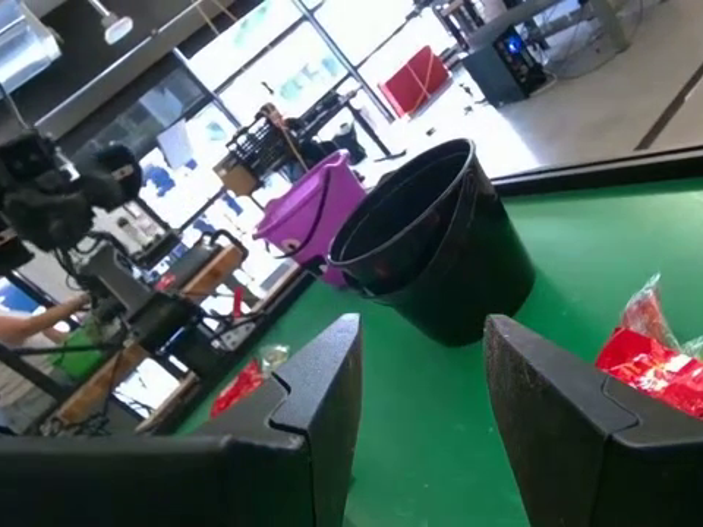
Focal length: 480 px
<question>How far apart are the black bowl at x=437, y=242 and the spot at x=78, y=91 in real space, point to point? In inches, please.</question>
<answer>176 in</answer>
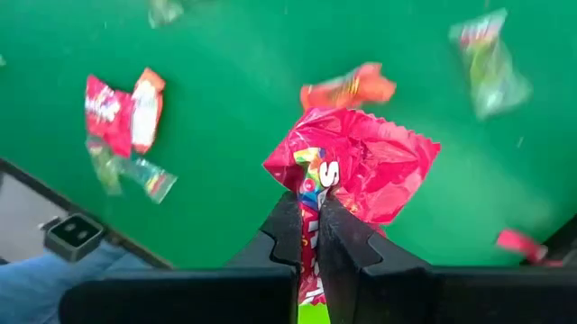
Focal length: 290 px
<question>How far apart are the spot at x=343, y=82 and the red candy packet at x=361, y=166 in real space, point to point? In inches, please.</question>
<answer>6 in</answer>
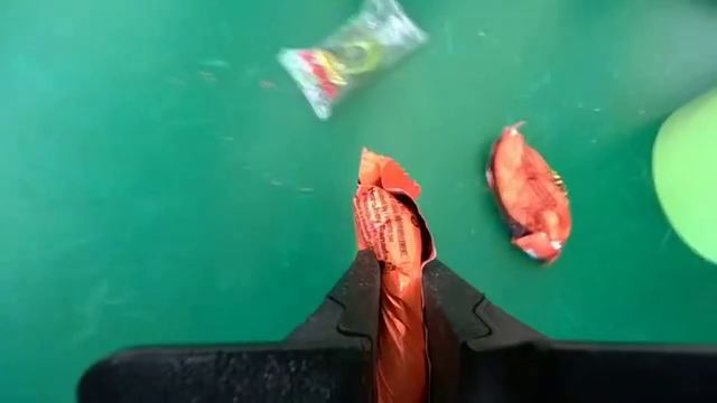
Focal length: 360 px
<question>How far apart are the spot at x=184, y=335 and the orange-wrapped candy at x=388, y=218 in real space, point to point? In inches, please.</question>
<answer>4 in</answer>
